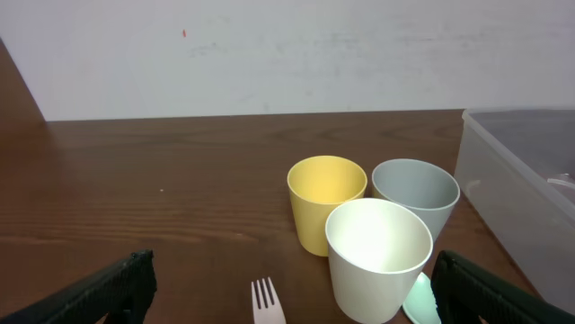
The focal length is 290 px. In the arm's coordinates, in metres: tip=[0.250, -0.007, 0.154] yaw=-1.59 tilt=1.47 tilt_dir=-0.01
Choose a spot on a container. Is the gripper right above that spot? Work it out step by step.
Container: at (516, 161)
Going straight down, the gripper lands: below the image
Error right in the image ≈ 0.202 m
Error up in the image ≈ 0.159 m
Image right, in the arm's axes = (cos(yaw), sin(yaw)) = (cos(-1.59), sin(-1.59)) = (-0.019, -1.000)
Image up, in the arm's axes = (-sin(yaw), cos(yaw)) = (1.000, -0.019)
Move = error right × image right + error up × image up = 0.202 × (-0.019, -1.000) + 0.159 × (1.000, -0.019) = (0.155, -0.205) m
Goal = tip + move = (0.250, -0.007) + (0.155, -0.205) = (0.405, -0.212) m
Length of the move = √(0.155² + (-0.205)²) = 0.257 m
Lined up (within 0.02 m)? 0.257 ≥ 0.02, so no
